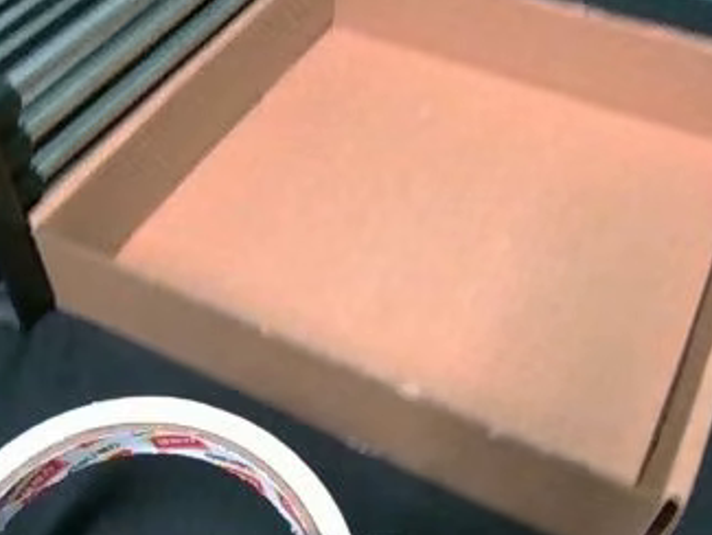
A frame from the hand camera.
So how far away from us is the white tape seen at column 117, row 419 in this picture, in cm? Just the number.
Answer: 18.5
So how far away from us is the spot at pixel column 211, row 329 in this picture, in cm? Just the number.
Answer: 24.6
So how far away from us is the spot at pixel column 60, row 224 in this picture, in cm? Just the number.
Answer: 26.6
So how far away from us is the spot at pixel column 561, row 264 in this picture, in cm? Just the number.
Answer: 30.4
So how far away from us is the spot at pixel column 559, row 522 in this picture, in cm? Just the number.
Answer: 22.6
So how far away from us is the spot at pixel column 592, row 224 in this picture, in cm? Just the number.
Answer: 31.7
